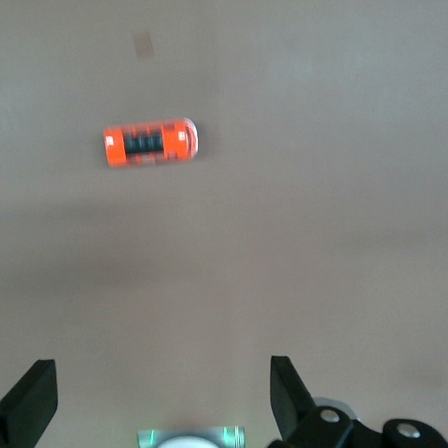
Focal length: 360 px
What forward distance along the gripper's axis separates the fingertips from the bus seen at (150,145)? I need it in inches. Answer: 12.3
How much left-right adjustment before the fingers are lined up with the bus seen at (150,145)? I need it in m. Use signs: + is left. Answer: 0.039
